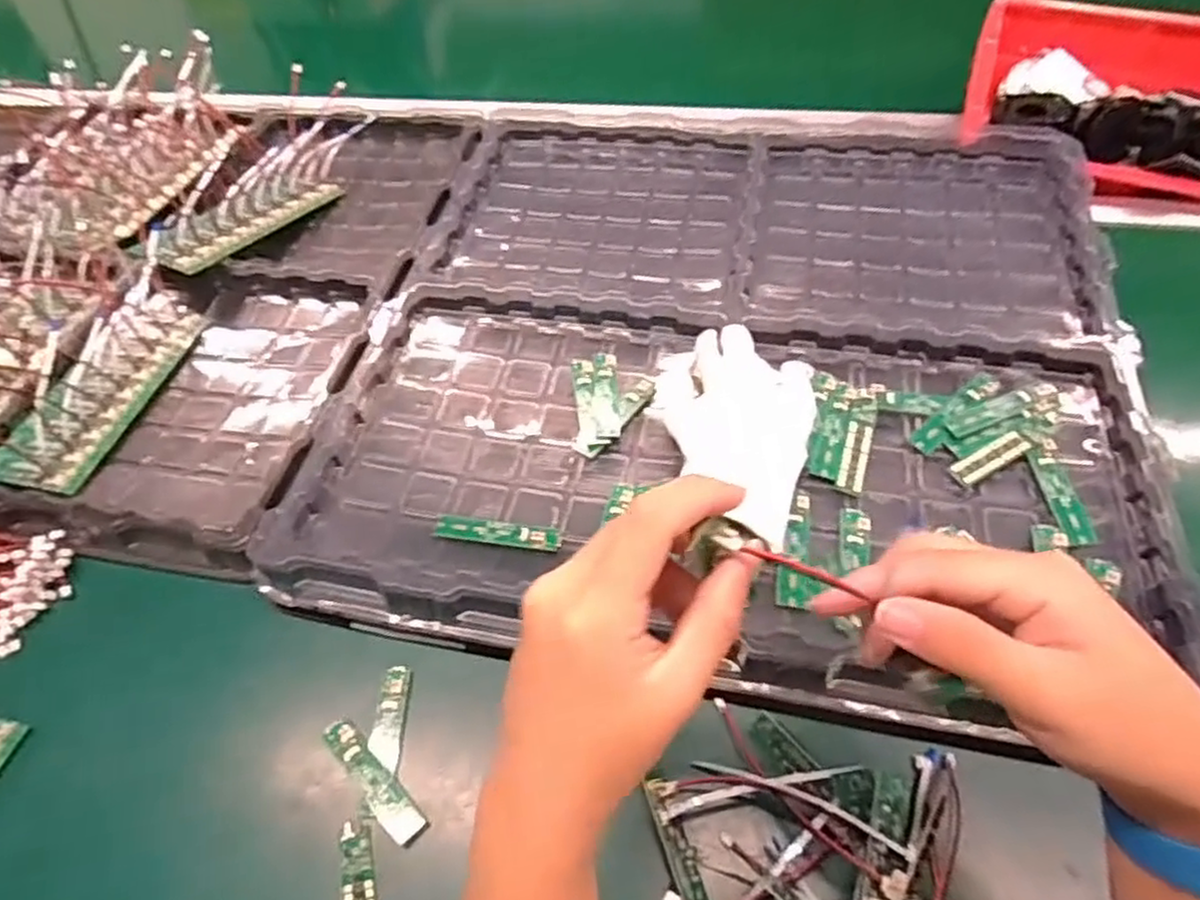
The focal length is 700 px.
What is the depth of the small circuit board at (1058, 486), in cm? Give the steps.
Endpoints: (1036, 445), (1088, 546)
Physical size ≈ 7.3 cm
Size in pixels = sqrt((1088 - 1036)^2 + (546 - 445)^2) = 114 px
Depth = focal length * physical size / size in pixels = 700 * 7.3 / 114 = 44.8 cm
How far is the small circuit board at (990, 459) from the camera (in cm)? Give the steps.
Endpoints: (954, 479), (1025, 438)
Physical size ≈ 5.5 cm
Size in pixels = sqrt((1025 - 954)^2 + (479 - 438)^2) = 82 px
Depth = focal length * physical size / size in pixels = 700 * 5.5 / 82 = 47.0 cm
